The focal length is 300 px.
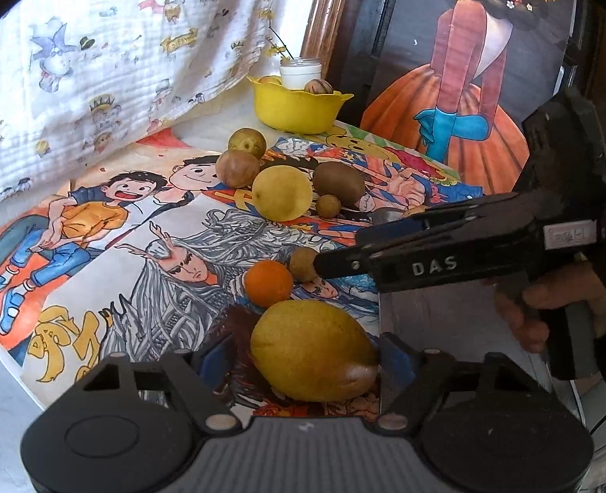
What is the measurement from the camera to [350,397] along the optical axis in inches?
5.37

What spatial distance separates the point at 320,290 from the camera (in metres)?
0.224

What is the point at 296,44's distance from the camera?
0.597 m

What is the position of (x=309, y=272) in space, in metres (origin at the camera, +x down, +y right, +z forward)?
(0.020, 0.005, 0.219)

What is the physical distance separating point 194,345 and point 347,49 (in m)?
0.918

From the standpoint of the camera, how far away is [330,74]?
0.809 meters

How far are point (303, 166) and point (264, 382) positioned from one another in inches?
13.60

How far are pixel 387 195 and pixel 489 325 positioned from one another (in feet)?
0.792

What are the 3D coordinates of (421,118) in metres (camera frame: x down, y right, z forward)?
(-0.409, 0.371, 0.811)

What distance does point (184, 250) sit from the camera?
0.209m

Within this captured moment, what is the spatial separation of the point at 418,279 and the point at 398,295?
113 mm

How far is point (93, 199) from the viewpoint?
25.4cm

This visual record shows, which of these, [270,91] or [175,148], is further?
[270,91]

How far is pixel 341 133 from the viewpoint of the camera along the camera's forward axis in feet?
2.082

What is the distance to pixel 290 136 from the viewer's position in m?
0.546

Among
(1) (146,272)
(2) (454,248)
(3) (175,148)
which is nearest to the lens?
(2) (454,248)

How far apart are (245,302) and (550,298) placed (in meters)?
0.185

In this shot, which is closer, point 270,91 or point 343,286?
point 343,286

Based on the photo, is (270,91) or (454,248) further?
(270,91)

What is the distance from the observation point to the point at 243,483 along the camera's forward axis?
1.50 inches

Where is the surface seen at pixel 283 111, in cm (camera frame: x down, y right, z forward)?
(-25.5, -3.8, 50.9)

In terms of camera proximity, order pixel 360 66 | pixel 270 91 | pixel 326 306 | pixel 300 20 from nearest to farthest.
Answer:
pixel 326 306, pixel 270 91, pixel 300 20, pixel 360 66

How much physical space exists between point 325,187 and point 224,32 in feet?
1.108
